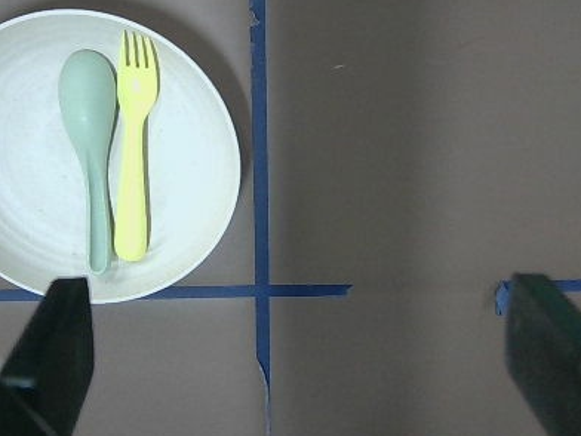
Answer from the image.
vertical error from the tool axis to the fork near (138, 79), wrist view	0.8 centimetres up
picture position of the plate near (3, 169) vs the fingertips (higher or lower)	higher
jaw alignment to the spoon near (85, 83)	11.9 centimetres to the left / 0.5 centimetres up
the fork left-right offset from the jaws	8.6 centimetres to the left
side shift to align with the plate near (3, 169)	18.1 centimetres to the left
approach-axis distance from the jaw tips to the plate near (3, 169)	29.4 centimetres
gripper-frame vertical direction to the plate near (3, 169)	down
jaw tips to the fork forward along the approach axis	27.8 centimetres
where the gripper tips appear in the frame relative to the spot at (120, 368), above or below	above
